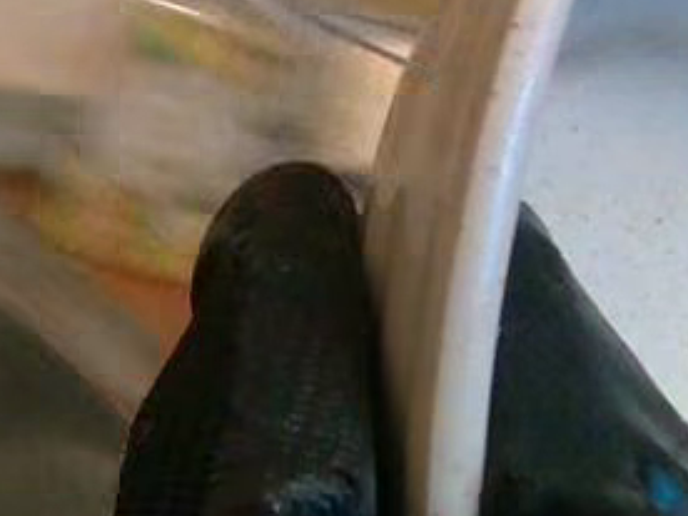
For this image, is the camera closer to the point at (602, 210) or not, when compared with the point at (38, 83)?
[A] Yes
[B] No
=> A
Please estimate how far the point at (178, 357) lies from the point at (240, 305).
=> 6mm
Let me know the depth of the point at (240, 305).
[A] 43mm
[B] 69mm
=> B
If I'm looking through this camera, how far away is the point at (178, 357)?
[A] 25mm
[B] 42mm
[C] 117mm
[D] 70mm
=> D
